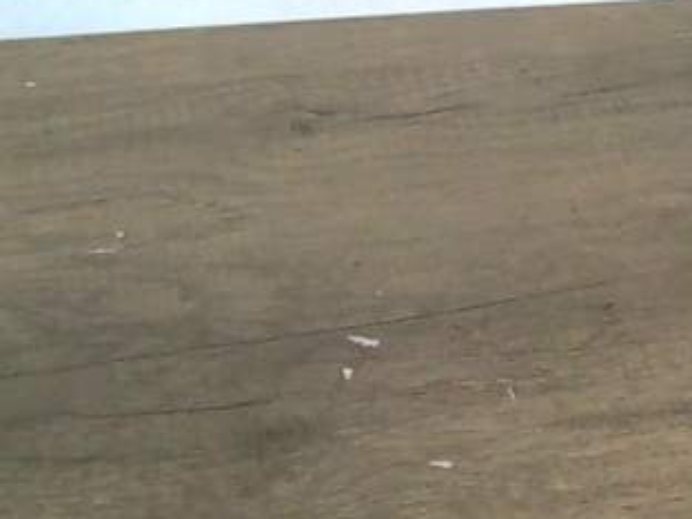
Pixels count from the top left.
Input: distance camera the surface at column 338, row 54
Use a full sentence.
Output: The z-distance from the camera to the surface at column 338, row 54 is 53.6 cm.
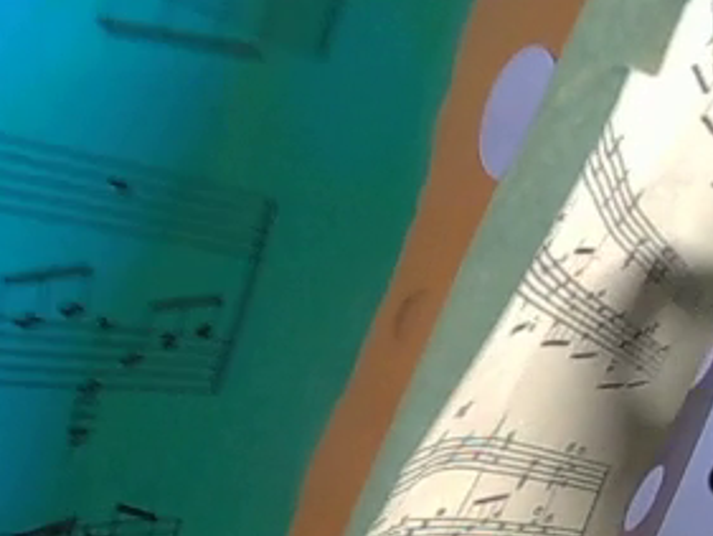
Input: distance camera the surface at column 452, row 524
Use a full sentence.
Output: The z-distance from the camera to the surface at column 452, row 524 is 18.4 cm.
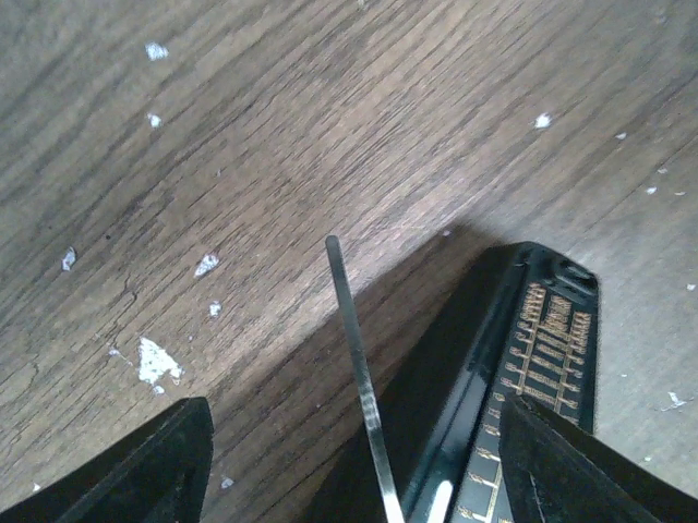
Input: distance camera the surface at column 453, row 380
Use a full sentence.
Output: The z-distance from the camera to the surface at column 453, row 380 is 13.2 cm.
